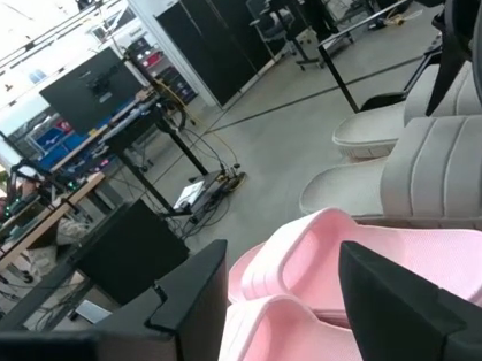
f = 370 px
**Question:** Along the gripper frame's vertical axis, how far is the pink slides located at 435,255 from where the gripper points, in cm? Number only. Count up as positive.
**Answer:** -7.3

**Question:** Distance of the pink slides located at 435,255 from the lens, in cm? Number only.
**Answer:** 25.3

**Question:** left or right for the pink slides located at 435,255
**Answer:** right

